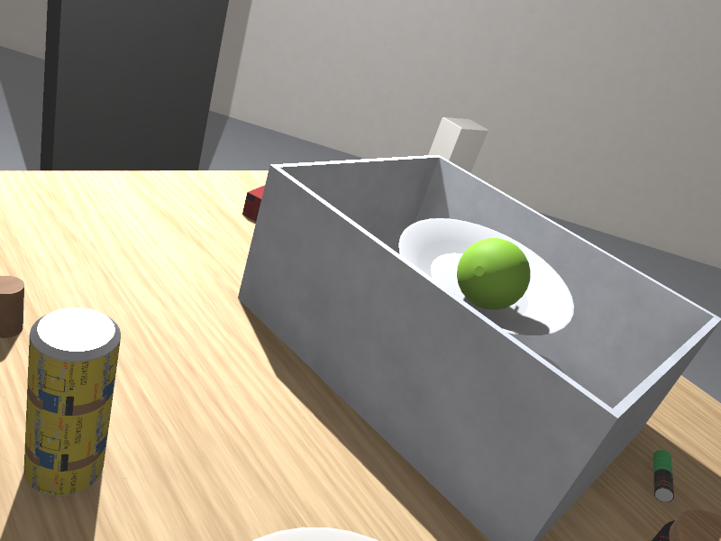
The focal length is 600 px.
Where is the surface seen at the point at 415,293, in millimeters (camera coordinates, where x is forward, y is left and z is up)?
(519, -47, -20)

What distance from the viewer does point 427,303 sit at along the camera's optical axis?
51.1 centimetres

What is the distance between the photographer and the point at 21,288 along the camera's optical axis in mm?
529

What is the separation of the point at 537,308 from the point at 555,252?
4.89 inches

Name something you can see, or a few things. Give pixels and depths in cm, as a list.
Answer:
- battery (663, 476): 62.7 cm
- can (69, 398): 38.0 cm

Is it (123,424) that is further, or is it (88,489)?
(123,424)

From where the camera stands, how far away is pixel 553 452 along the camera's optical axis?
1.490 feet

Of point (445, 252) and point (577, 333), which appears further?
point (577, 333)

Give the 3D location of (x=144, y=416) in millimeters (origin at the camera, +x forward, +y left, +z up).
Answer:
(513, 184, -124)

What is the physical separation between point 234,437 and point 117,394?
0.358 ft

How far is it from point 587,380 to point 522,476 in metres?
0.302

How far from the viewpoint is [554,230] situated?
733mm

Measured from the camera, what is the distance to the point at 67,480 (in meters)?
0.418

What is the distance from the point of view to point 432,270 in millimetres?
650

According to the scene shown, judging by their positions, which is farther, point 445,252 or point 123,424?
point 445,252

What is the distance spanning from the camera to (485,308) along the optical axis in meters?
0.604

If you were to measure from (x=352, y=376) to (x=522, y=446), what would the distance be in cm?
18.2

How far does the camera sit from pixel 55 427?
39.1 cm
